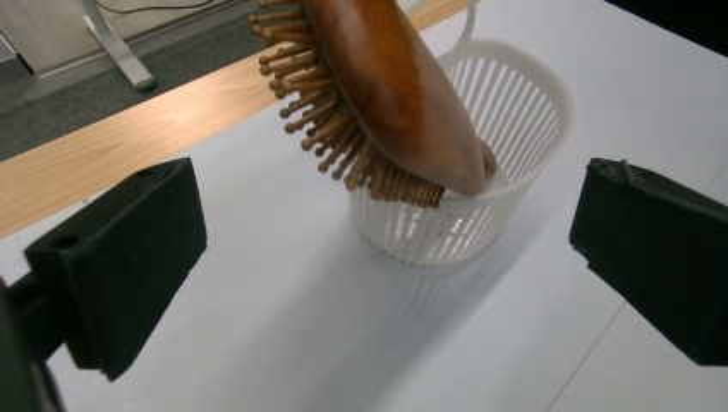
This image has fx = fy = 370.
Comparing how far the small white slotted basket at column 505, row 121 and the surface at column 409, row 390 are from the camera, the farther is the small white slotted basket at column 505, row 121.
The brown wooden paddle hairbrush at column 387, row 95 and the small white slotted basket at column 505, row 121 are 21.1 centimetres apart.
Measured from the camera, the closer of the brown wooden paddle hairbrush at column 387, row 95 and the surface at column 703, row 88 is the brown wooden paddle hairbrush at column 387, row 95.
